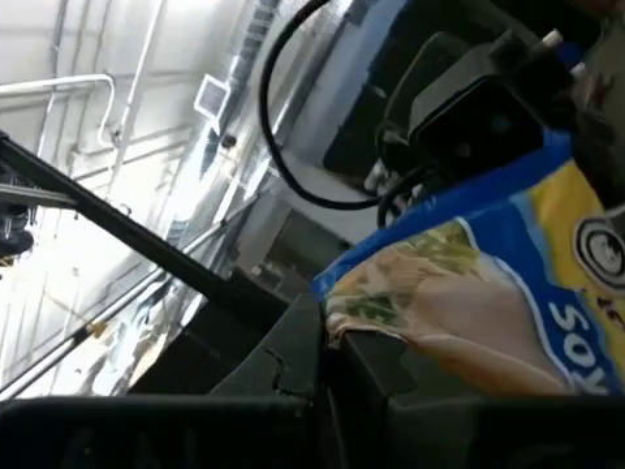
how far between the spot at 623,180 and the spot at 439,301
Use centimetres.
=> 9.6 cm
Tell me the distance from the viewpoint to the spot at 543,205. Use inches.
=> 4.8 in
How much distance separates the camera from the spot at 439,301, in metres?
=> 0.101 m
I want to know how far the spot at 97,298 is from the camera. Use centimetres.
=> 405.2 cm
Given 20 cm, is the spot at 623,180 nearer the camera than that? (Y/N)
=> Y
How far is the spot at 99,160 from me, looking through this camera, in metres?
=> 3.147 m
